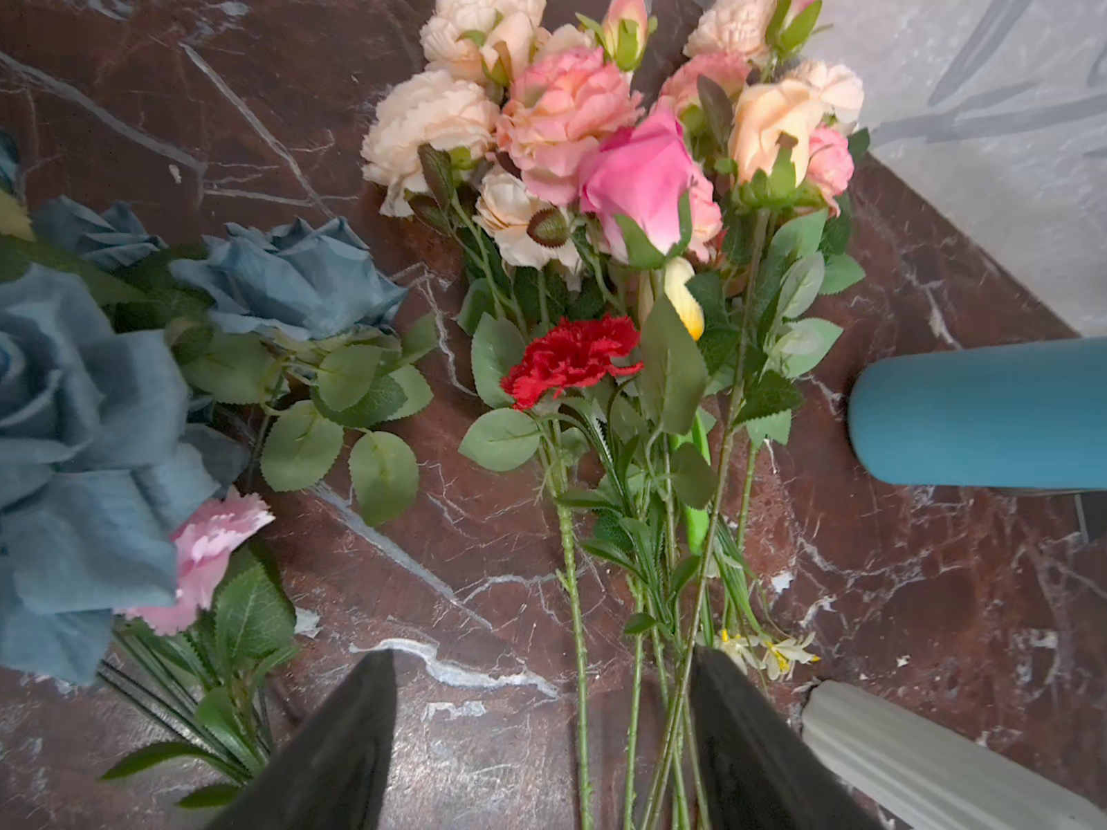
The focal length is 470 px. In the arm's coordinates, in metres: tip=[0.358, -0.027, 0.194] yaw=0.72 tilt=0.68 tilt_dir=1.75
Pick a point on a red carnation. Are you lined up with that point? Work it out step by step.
Red carnation: at (569, 359)
Where the gripper would land if lowered vertically: (422, 539)
Gap right in the picture ≈ 0.053 m
Gap up in the picture ≈ 0.085 m
Picture right, in the arm's axes = (cos(yaw), sin(yaw)) = (cos(0.72), sin(0.72)) = (0.752, 0.659)
Picture up, in the arm's axes = (-sin(yaw), cos(yaw)) = (-0.659, 0.752)
Move = gap right × picture right + gap up × picture up = 0.053 × (0.752, 0.659) + 0.085 × (-0.659, 0.752) = (-0.016, 0.099) m
Goal = tip + move = (0.358, -0.027) + (-0.016, 0.099) = (0.342, 0.072) m
Distance to move = √((-0.016)² + 0.099²) = 0.100 m
Lined up (within 0.02 m)? 0.100 ≥ 0.02, so no
